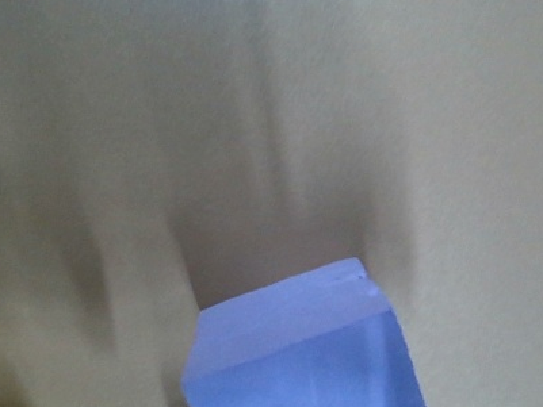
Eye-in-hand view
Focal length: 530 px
How far away does the spot at pixel 114,93 sit from the point where this was shot, in mm? Leave out the unit. 179
Determine whether the spot at pixel 46,352 is located at a distance greater than 99 mm from the camera. (Y/N) Y
Please give distance of the spot at pixel 467,254 from the spot at pixel 442,45. I need it in mm. Leave out the unit. 73
Depth reading at the spot at pixel 442,45, in mm? Leave out the unit. 177
From where this photo was taken, how far away is the spot at pixel 466,406, in mm? Leave out the unit. 194
From the camera, how far is the spot at pixel 198,249, in mm? Leave out the unit. 185
Report the depth value at the spot at pixel 467,254. I need it in mm. Leave out the unit. 186
